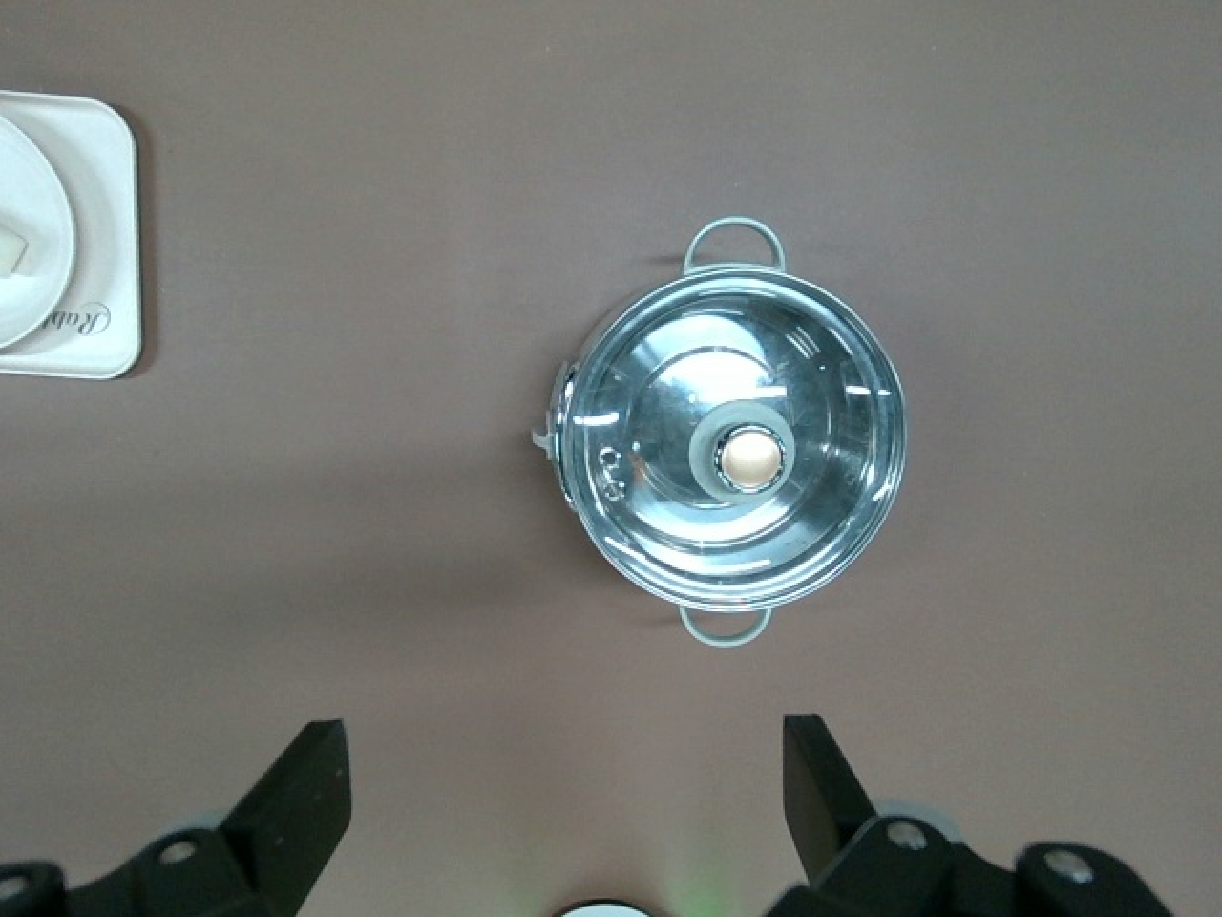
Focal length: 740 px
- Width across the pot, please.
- 24.6 centimeters.
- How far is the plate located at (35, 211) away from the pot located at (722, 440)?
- 58.3 centimeters.
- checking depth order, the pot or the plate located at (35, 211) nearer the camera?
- The pot.
